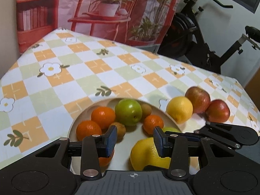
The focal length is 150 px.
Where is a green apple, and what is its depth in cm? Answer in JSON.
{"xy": [128, 112], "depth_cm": 23.9}
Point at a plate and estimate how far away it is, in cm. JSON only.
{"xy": [89, 111], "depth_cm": 23.8}
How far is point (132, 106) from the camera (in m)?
0.245
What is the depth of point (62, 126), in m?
0.225
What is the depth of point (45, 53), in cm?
34.9
